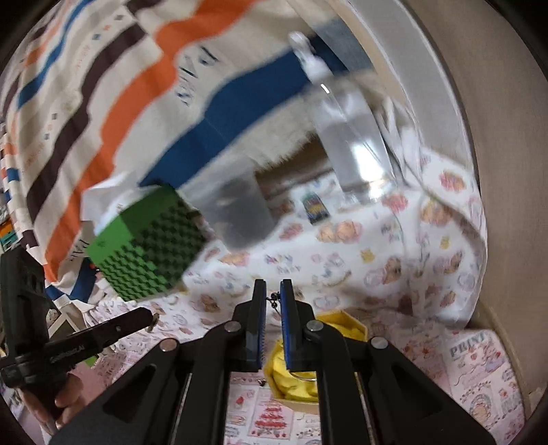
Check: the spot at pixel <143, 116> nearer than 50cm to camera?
Yes.
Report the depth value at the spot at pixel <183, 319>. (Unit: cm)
33.1cm.
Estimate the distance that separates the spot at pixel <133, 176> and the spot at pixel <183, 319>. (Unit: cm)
26.2cm.
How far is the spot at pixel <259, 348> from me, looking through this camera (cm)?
7.4cm.
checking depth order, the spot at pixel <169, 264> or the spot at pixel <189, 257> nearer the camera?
The spot at pixel <169, 264>.
